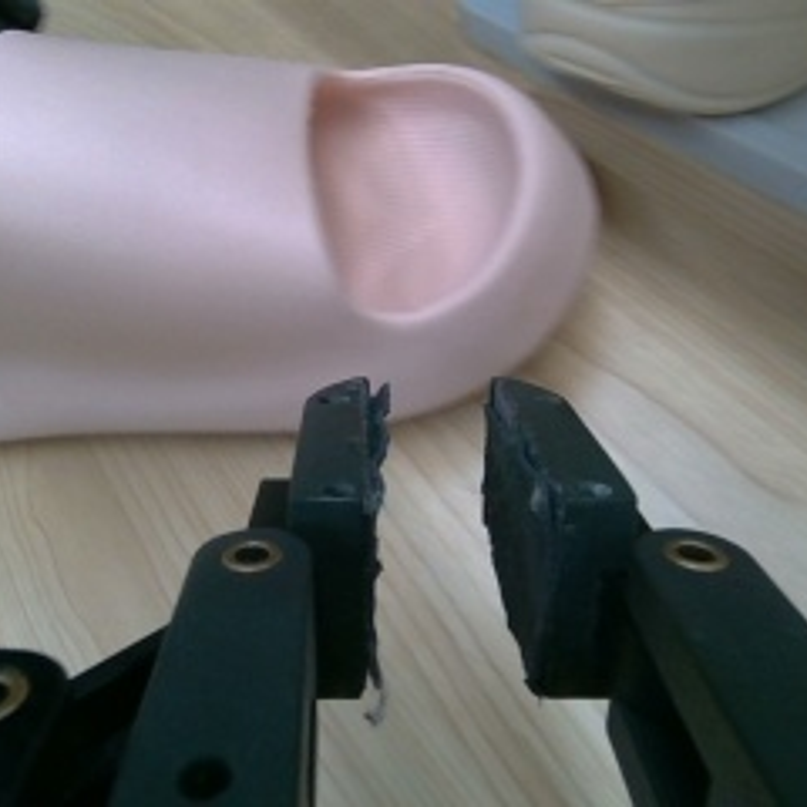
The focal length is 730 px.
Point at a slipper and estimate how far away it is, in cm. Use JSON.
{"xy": [213, 230], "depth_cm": 15.1}
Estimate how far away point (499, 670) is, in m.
0.15
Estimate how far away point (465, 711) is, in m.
0.15
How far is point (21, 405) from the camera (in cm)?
19.1
